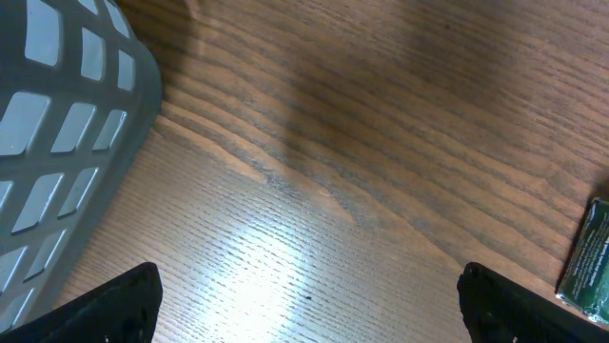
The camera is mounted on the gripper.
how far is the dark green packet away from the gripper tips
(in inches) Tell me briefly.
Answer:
Approximately 7.0 in.
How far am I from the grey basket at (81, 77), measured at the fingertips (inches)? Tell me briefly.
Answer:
Looks like 4.5 in.
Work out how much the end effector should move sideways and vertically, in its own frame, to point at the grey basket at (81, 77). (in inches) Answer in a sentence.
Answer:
Shift 3.5 in left and 2.1 in up.
